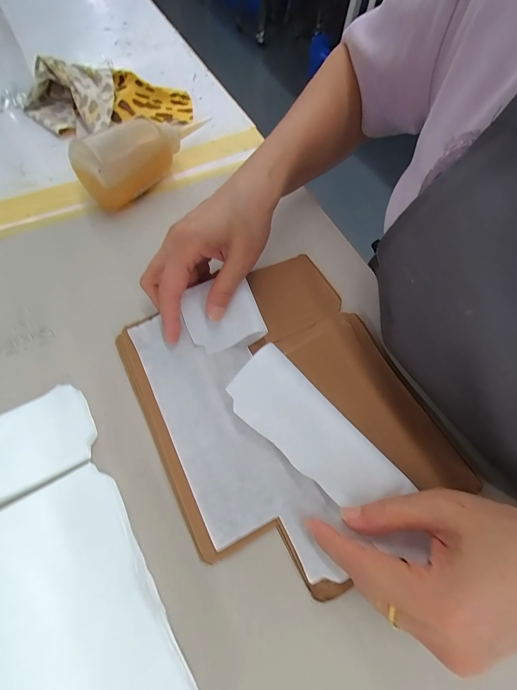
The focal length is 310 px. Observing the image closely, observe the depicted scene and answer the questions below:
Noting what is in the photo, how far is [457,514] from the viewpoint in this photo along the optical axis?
0.548 feet

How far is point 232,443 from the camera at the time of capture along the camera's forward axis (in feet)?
0.766

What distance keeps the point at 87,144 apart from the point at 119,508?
322mm

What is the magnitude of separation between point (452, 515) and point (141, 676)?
0.627ft

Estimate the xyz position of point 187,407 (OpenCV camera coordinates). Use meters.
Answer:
(-0.056, 0.050, 0.245)

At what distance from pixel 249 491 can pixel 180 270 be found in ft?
0.552

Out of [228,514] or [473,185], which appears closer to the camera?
[473,185]

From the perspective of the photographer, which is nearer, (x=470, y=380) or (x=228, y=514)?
(x=470, y=380)

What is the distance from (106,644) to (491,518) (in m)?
0.224

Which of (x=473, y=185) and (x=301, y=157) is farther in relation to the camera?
(x=301, y=157)

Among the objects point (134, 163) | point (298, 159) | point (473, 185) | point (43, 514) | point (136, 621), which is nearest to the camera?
point (473, 185)

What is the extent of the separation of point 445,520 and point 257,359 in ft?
0.481

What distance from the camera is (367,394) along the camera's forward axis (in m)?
0.263

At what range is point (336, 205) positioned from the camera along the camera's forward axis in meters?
0.388

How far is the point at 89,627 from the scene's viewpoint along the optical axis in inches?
7.10

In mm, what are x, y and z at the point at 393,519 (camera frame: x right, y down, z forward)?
(78, 100, 180)

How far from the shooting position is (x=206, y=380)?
0.842ft

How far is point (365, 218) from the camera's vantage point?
0.409 m

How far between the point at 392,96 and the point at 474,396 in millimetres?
240

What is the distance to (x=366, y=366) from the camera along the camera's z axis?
268 millimetres

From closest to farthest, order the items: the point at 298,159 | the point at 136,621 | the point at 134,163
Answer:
the point at 136,621
the point at 298,159
the point at 134,163

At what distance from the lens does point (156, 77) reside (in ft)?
1.901

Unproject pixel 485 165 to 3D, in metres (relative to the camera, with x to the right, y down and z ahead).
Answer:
(0.113, -0.089, 0.155)
